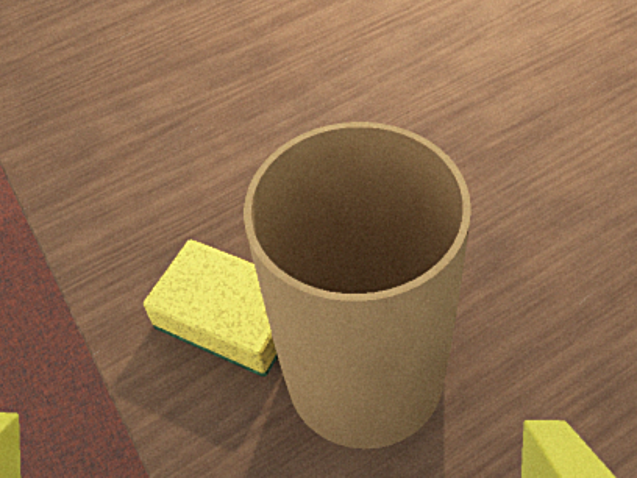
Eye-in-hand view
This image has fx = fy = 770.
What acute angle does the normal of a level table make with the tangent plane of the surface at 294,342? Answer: roughly 1°
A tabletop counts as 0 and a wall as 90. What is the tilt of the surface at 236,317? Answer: roughly 0°
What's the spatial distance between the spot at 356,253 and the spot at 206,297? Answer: roughly 125mm
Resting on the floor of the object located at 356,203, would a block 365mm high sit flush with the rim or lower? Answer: no
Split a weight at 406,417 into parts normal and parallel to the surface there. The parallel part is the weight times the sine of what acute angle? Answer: roughly 88°
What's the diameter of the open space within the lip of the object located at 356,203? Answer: roughly 118mm
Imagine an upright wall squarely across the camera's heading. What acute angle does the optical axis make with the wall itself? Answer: roughly 36°
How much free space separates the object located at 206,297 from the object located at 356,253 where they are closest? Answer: roughly 6mm
